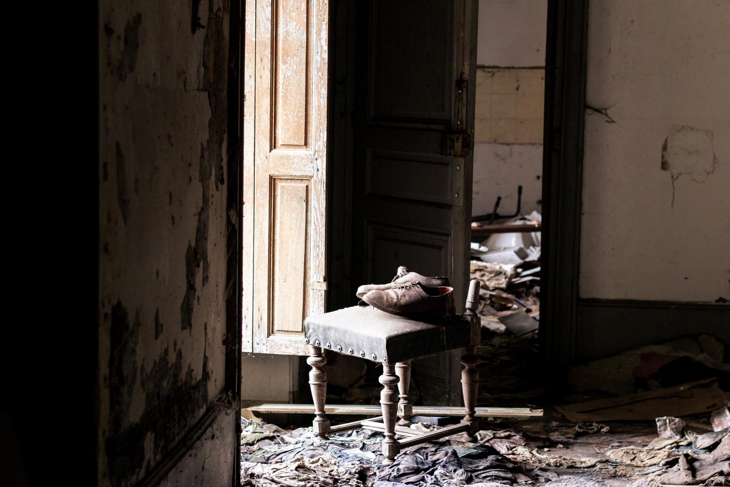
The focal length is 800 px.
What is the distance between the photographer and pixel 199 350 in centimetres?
238

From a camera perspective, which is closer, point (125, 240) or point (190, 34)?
point (125, 240)

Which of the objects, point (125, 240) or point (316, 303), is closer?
point (125, 240)

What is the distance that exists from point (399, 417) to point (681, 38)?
2.55 metres

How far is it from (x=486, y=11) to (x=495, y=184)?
1.84 m

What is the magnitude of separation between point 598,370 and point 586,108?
145cm

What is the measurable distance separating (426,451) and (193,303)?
1513mm

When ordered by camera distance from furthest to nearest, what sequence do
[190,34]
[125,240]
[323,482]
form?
[323,482]
[190,34]
[125,240]

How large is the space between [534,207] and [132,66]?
7353mm

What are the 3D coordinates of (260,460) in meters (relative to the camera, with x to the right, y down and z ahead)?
(-0.44, 0.91, 3.36)

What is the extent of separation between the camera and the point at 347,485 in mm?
3076

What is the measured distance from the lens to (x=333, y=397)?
4.28m

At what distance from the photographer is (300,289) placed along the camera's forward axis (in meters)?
3.88

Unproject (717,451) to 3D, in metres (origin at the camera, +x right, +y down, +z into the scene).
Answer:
(1.45, 0.86, 3.31)

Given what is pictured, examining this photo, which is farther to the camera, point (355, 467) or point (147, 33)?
point (355, 467)

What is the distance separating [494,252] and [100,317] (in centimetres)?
654

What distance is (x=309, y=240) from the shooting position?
151 inches

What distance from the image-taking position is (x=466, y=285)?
3.95m

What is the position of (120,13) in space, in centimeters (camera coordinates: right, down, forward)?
(-52, -49, 170)

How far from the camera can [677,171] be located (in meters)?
4.43

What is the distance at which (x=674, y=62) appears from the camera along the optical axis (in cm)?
437

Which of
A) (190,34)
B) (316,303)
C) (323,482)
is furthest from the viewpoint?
(316,303)

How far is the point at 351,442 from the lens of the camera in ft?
11.7
